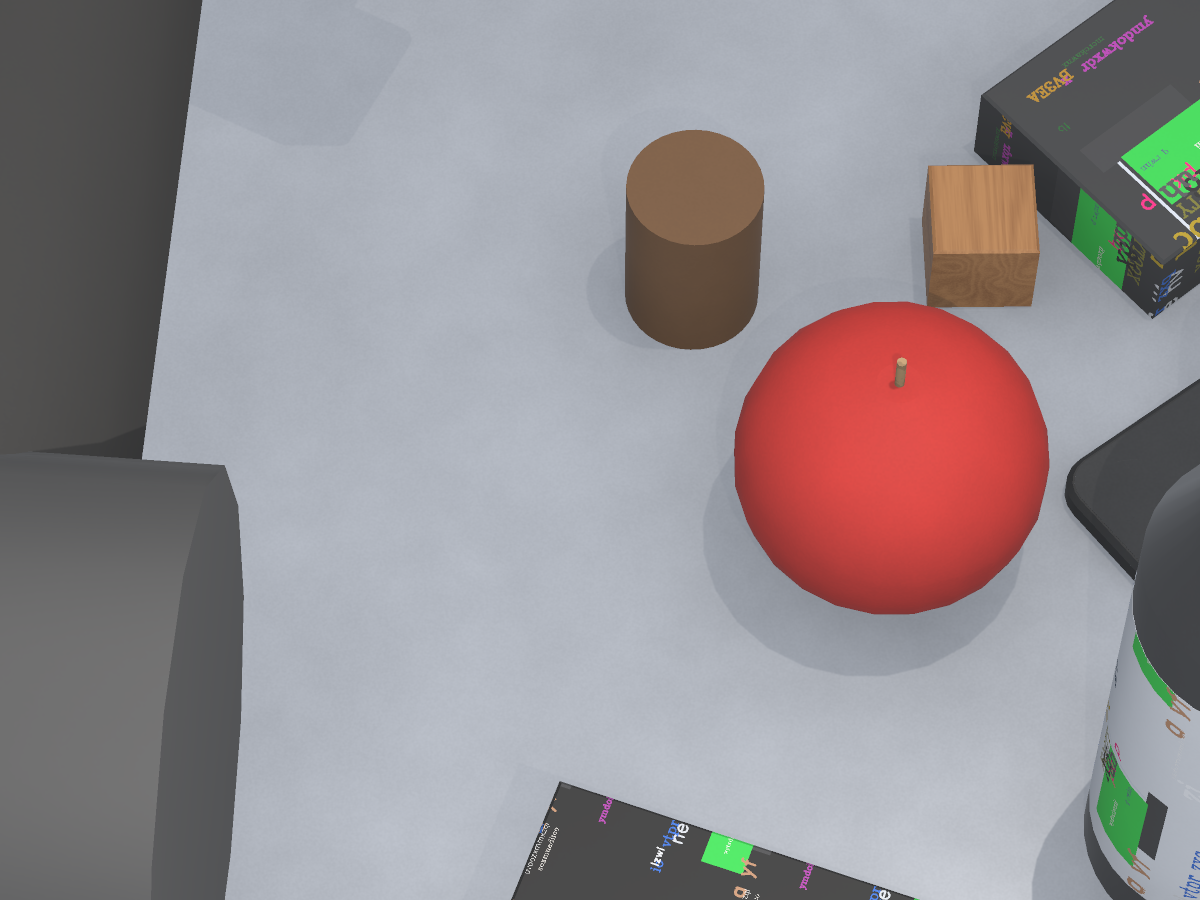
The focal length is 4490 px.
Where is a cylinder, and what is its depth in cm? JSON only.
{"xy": [693, 239], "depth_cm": 116.6}
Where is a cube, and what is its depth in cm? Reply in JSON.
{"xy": [980, 235], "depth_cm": 119.5}
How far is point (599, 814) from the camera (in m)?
1.06
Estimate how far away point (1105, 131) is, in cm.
121.2
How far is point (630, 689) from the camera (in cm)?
115.9
